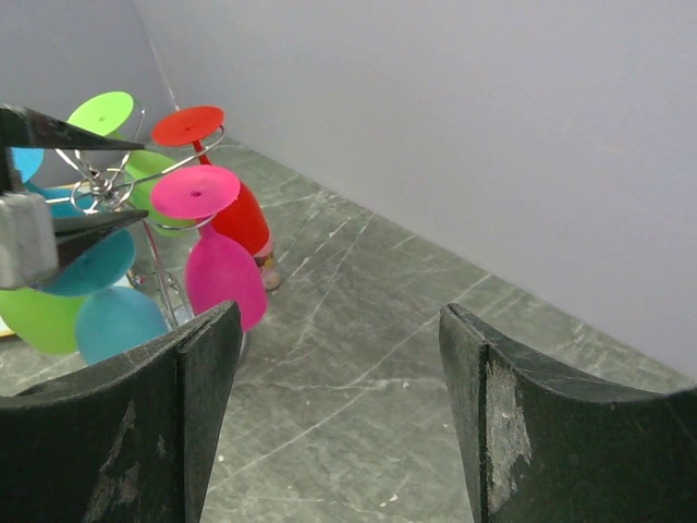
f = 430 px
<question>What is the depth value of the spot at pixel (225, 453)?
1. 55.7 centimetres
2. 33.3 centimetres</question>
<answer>1</answer>
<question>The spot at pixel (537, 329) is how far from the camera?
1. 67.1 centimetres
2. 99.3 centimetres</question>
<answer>1</answer>
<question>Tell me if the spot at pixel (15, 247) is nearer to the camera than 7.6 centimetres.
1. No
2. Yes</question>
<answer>1</answer>
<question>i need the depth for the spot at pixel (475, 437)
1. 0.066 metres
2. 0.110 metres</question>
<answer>2</answer>
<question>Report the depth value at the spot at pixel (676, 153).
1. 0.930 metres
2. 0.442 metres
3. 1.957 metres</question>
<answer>2</answer>
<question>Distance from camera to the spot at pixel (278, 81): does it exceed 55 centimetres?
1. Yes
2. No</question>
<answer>1</answer>
